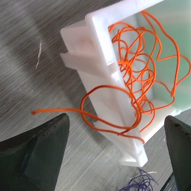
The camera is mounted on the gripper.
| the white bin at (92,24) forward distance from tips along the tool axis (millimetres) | 12 |
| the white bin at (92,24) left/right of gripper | left |
